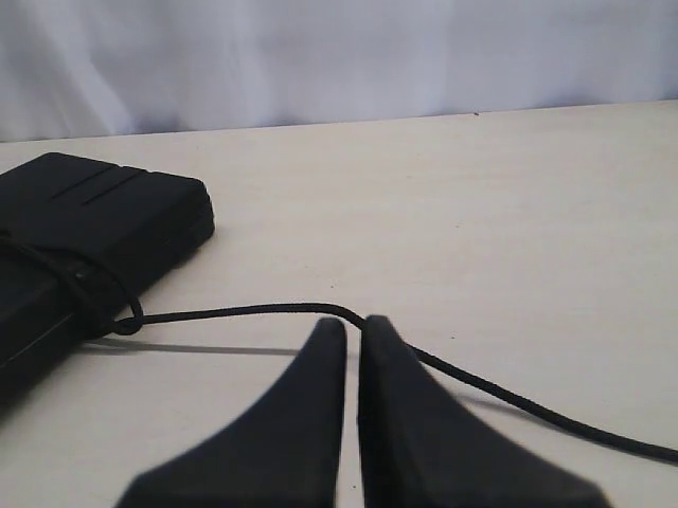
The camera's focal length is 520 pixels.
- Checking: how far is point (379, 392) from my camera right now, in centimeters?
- ~8.4 cm.
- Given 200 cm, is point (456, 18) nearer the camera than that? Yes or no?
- Yes.
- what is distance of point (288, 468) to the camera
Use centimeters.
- ~5.8 cm.
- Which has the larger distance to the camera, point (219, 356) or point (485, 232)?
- Point (485, 232).
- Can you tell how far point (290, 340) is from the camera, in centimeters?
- ~38.4 cm.
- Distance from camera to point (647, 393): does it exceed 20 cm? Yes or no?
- Yes.
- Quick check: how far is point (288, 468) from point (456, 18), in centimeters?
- ~66.6 cm.
